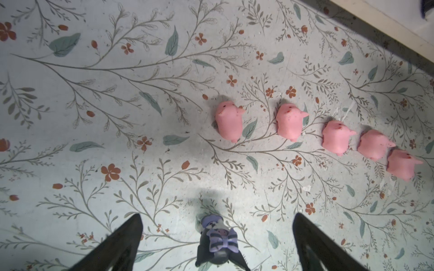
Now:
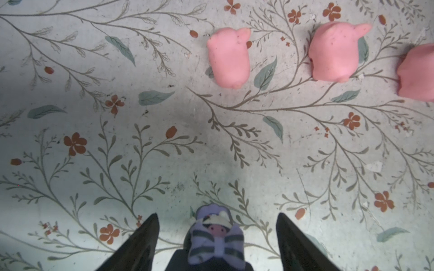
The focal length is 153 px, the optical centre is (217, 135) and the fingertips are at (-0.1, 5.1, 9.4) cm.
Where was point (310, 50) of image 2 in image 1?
[277, 116]
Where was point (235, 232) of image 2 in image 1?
[233, 233]
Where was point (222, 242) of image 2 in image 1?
[227, 239]
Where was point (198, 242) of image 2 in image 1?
[215, 240]
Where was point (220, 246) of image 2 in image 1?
[225, 241]
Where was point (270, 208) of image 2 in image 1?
[247, 215]
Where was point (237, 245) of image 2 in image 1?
[234, 240]
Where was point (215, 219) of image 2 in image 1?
[218, 225]
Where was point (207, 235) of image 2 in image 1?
[218, 235]
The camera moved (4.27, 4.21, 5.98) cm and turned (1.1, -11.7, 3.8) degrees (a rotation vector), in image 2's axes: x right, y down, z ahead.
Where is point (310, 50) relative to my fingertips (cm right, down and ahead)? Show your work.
Same point in image 1: (277, 116)
Lens distortion: small
Corrected for the turn = (277, 116) rotated by (-1.1, 11.7, -3.8) degrees = (315, 112)
Parallax in y = 112 - 50 = 62 px
Pixels from centre = 112 - 135 = -23 px
Depth = (focal length * move down - pixels from centre * move ahead) / parallax = (153 * 4.21 - (-23) * 5.98) / 62 = (644.13 - (-137.54)) / 62 = 781.67 / 62 = 12.6 cm
Right of the camera ~ 7.7 cm
Down from the camera ~ -6.6 cm
Offset = (right, down, depth) - fingertips = (7.7, -6.6, 12.6) - (-0.1, 5.1, 9.4) = (7.8, -11.7, 3.2) cm
Between the fingers? no
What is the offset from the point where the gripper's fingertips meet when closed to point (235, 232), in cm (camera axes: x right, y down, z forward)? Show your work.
Same point in image 1: (233, 233)
Lens distortion: small
Corrected for the turn = (233, 233) rotated by (-1.1, 11.7, -3.8) degrees = (273, 240)
Parallax in x = 273 - 235 = 38 px
Pixels from centre = 273 - 217 = 56 px
Depth = (focal length * move right - pixels from centre * move ahead) / parallax = (153 * 4.27 - 56 * 5.98) / 38 = (653.31 - 334.88) / 38 = 318.43 / 38 = 8.4 cm
Right of the camera ~ 1.0 cm
Down from the camera ~ 5.0 cm
Offset = (right, down, depth) - fingertips = (1.0, 5.0, 8.4) - (-0.1, 5.1, 9.4) = (1.1, -0.1, -1.0) cm
Between the fingers? yes
